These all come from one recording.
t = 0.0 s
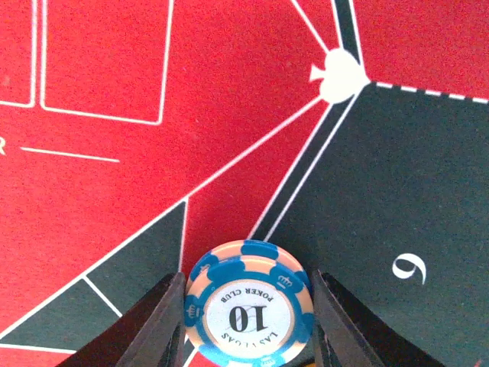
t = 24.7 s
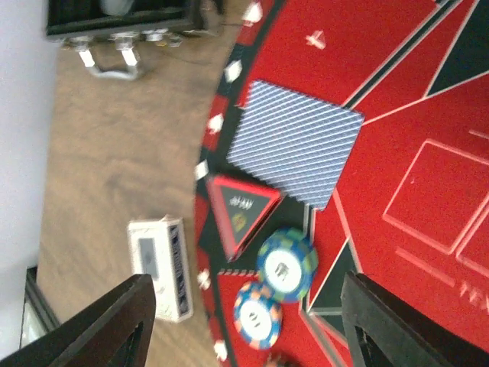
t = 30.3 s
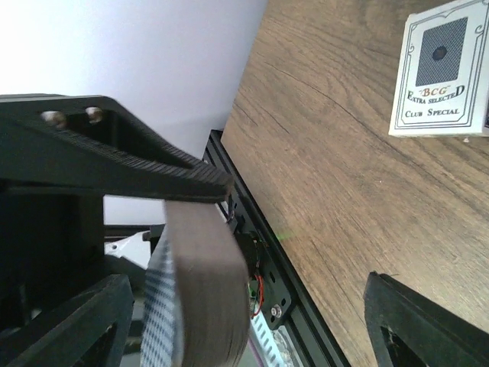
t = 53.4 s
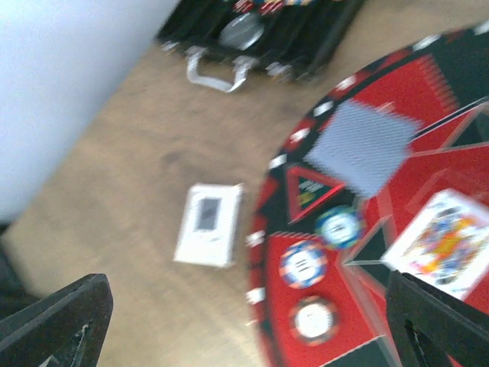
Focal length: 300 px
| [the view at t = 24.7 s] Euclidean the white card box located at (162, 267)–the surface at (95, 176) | 189 mm |
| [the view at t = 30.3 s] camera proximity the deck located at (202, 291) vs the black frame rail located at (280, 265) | the deck |
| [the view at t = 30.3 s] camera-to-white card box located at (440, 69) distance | 202 mm |
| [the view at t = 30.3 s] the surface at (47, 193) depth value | 94 mm |
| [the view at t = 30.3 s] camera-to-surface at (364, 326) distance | 267 mm |
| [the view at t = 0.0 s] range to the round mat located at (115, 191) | 92 mm |
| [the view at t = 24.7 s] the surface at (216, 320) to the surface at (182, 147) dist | 154 mm |
